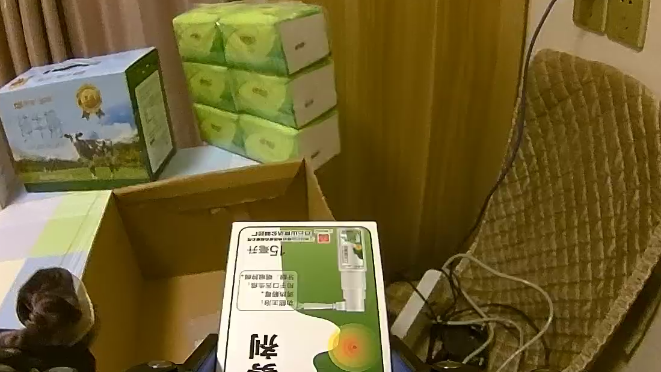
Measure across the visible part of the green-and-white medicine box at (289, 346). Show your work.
Real size ≈ 4.8 cm
Edge pixels: (218, 346), (389, 346)
Size in pixels = 389 - 218 = 171 px
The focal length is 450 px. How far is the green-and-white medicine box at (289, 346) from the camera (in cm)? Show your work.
Depth = focal length · real size / size in pixels = 450 · 4.8 / 171 = 12.6 cm
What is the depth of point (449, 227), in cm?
100.8
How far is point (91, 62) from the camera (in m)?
0.628
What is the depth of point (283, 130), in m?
0.645
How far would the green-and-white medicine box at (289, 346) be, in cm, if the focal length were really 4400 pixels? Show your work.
Depth = focal length · real size / size in pixels = 4400 · 4.8 / 171 = 123.5 cm
